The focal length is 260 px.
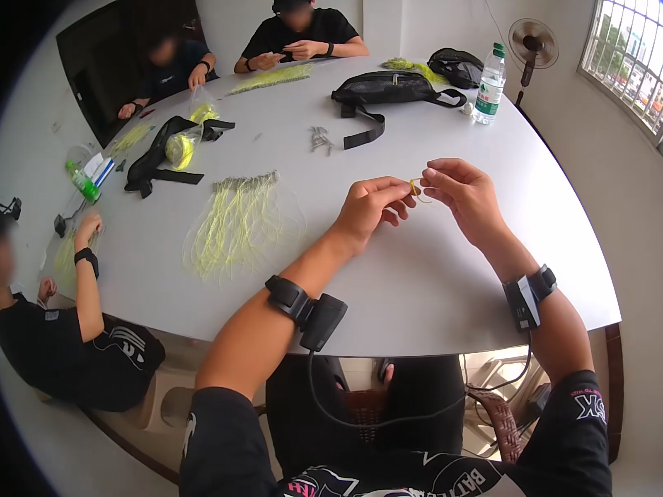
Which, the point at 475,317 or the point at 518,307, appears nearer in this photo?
the point at 518,307

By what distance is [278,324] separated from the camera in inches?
11.08

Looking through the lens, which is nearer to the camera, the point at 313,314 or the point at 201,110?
the point at 313,314

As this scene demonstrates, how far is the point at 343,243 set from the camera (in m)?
0.33

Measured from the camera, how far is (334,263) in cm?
33.2

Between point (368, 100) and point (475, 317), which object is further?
point (368, 100)

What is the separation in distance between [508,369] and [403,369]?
77.8cm

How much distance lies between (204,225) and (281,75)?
0.75m

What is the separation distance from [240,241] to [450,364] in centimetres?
48.8

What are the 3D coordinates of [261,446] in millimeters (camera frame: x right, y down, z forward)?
(-88, 219, 214)

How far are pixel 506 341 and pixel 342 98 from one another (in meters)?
0.65

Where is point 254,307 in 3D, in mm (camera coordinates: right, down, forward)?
(-91, 68, 282)

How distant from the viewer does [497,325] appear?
292mm

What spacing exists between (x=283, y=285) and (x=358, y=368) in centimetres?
79.0

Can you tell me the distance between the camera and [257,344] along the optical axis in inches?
10.42

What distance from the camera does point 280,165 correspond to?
50.3cm

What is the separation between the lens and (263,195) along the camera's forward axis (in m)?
0.47

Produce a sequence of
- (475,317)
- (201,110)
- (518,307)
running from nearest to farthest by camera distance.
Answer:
(518,307) < (475,317) < (201,110)

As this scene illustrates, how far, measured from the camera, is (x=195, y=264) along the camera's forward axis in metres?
0.41

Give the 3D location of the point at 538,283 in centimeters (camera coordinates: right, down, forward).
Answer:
(25.3, 4.2, 23.6)

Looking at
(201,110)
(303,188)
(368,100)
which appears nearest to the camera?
(303,188)

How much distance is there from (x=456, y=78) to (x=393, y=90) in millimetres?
296

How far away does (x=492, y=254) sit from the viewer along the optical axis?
0.30m
